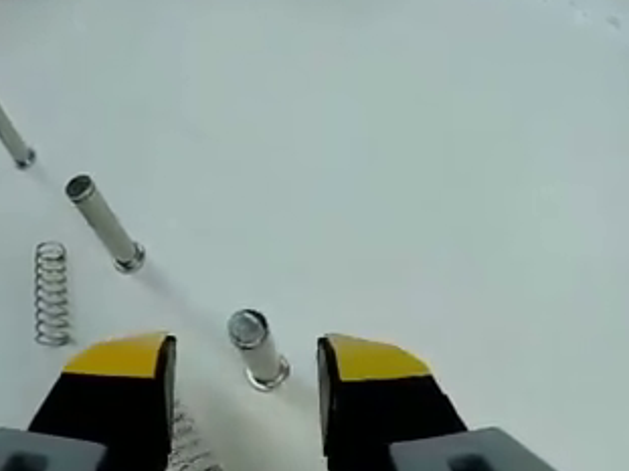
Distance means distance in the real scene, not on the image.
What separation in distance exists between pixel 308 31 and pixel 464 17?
14.7 centimetres

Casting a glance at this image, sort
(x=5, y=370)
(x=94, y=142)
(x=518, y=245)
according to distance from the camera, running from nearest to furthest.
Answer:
1. (x=5, y=370)
2. (x=518, y=245)
3. (x=94, y=142)

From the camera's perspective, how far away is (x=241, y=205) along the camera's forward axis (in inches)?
8.40

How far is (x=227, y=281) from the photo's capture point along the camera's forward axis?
0.617ft

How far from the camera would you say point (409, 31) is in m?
0.314

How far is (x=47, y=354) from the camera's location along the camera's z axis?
162 millimetres

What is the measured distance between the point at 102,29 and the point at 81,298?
0.945ft

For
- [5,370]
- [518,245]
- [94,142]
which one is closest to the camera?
[5,370]

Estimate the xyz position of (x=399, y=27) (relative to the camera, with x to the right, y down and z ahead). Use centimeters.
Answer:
(7.6, -16.6, 31.8)

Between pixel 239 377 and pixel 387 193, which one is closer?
pixel 239 377

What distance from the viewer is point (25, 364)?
0.158m

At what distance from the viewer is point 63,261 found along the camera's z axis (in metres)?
0.191

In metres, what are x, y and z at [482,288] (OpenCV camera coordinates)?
(0.078, 0.026, 0.186)

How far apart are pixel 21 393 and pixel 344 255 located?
16.1 centimetres

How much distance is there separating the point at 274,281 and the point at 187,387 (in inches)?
2.34

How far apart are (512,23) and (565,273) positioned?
261 mm

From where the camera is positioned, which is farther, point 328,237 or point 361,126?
point 361,126

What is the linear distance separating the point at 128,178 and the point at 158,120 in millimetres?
52

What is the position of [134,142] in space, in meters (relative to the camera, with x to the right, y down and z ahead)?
(-0.110, -0.056, 0.241)

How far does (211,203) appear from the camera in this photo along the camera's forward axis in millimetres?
214

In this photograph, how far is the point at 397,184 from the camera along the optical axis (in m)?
0.221

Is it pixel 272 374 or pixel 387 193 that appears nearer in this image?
pixel 272 374

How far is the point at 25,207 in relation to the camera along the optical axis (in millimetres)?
210
